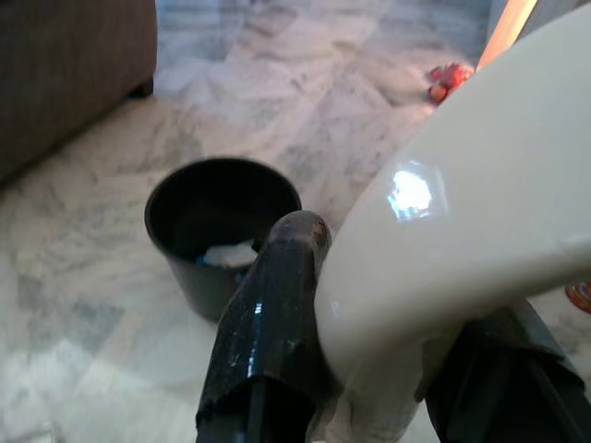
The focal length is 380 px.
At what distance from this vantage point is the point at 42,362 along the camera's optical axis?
29.27 inches

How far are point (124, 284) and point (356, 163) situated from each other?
2.465 ft

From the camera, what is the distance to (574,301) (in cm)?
91.6

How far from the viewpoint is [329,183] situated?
3.684 ft

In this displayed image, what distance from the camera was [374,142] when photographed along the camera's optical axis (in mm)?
1275

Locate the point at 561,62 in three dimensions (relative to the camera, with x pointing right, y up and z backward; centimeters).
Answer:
(4.1, 2.4, -5.7)

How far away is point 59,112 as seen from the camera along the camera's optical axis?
3.177 feet

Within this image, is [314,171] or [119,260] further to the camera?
[314,171]

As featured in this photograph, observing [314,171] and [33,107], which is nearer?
[33,107]

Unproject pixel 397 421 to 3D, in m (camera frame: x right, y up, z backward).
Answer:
(0.021, -0.041, -0.077)

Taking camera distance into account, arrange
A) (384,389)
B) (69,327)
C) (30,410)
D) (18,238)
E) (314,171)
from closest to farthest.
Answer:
1. (384,389)
2. (30,410)
3. (69,327)
4. (18,238)
5. (314,171)

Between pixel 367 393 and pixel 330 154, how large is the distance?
1178 millimetres

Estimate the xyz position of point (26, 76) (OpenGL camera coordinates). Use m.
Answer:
(-0.610, 0.325, -0.847)

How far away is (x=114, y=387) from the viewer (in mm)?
721

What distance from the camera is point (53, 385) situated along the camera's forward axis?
2.348ft

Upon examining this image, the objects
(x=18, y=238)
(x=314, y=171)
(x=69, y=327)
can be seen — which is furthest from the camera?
(x=314, y=171)

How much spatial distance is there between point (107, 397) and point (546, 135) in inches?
32.93

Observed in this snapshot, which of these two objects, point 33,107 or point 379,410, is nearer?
point 379,410

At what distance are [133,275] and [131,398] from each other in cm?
27.8

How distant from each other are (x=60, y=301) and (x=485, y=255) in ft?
3.167

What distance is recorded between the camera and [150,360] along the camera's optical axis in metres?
0.761

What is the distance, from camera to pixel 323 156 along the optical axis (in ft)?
3.952
